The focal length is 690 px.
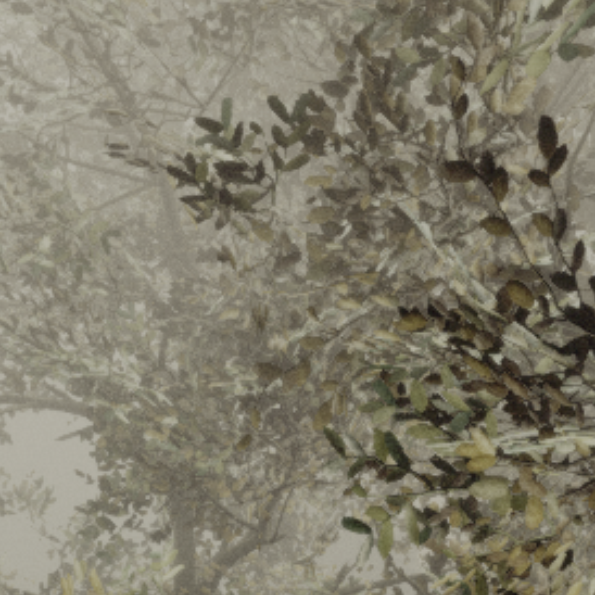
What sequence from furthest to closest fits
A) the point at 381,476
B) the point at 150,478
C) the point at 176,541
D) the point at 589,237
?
the point at 176,541 → the point at 150,478 → the point at 589,237 → the point at 381,476

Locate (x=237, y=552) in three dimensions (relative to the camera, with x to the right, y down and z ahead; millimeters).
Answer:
(-809, 3497, 9033)

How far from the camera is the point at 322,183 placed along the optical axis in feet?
14.0

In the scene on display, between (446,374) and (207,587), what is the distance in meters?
7.22

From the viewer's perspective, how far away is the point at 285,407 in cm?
711

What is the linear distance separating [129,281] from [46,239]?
3.52 m

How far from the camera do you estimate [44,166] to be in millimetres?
7410

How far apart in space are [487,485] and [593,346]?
1043 mm

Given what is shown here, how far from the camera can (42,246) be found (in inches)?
256

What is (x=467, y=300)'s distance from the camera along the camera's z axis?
3.24 m

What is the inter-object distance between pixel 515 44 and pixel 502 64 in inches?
11.9

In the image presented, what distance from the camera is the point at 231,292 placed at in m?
6.32

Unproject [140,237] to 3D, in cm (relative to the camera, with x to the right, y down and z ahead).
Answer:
(-229, -79, 1004)

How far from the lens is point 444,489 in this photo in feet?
10.3

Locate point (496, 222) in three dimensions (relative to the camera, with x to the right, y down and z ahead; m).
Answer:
(0.68, -0.23, 2.74)

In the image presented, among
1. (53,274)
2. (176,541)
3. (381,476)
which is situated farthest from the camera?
(176,541)

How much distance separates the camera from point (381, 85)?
425 cm

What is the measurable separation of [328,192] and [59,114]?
4139mm

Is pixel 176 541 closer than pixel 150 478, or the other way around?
pixel 150 478

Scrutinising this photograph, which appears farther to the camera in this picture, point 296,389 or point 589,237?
point 296,389

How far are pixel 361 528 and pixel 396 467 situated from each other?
0.35 m

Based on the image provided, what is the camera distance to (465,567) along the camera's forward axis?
3441 millimetres

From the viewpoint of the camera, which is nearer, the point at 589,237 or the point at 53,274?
the point at 589,237
